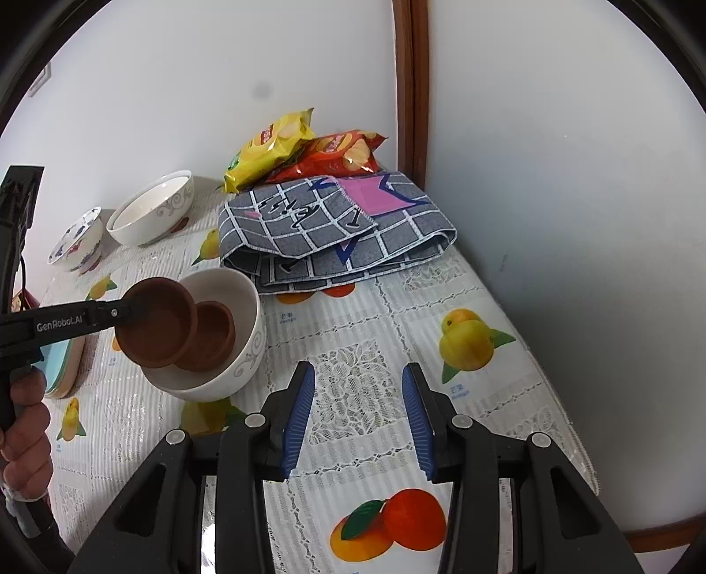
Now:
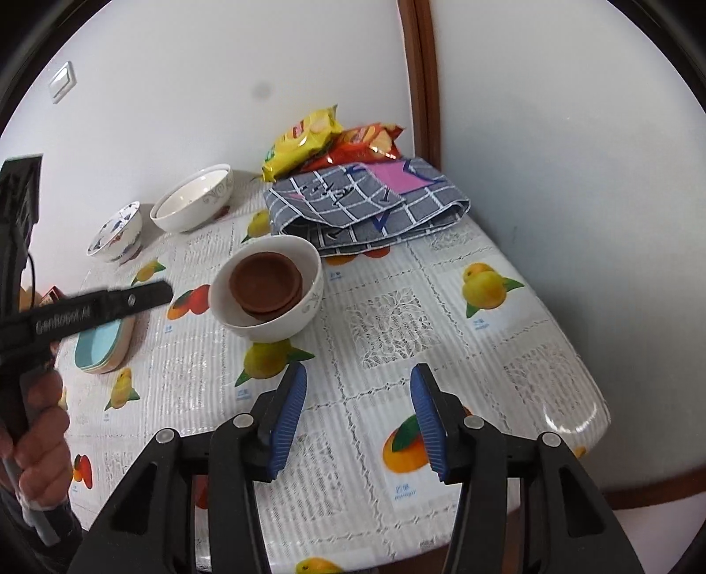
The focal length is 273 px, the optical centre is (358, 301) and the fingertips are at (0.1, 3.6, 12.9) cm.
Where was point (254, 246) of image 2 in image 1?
[194, 277]
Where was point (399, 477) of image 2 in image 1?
[348, 564]
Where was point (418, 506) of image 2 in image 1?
out of view
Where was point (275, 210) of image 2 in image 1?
[223, 233]
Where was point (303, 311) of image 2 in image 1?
[235, 376]
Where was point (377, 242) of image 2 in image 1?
[339, 277]
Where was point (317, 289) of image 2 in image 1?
[253, 348]
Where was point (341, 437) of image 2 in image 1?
[283, 519]
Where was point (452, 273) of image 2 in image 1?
[428, 321]
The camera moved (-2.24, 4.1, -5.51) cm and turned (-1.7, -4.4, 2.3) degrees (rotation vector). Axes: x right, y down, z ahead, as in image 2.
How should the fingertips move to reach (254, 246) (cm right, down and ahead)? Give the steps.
Same point in image 1: (194, 277)
Lens distortion: too large to triangulate
Depth by eye: about 28.9 cm
Right of the camera: about -11.8 cm
Down from the camera: about -6.2 cm
Offset = (right, down, depth) - fingertips = (-11.8, -6.2, 28.9) - (0.1, 3.6, 12.9) = (-11.9, -9.8, 16.0) cm
Would closing now pinch that exact spot? no
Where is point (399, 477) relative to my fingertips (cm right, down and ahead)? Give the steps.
Same point in image 1: (348, 564)
Lens distortion: too large to triangulate
Depth by eye: about 18.2 cm
Right of the camera: about 3.2 cm
Down from the camera: about 14.0 cm
Offset = (right, down, depth) - fingertips = (3.2, 14.0, 18.2) - (0.1, 3.6, 12.9) = (3.1, 10.4, 5.3) cm
Would closing now pinch that exact spot? no
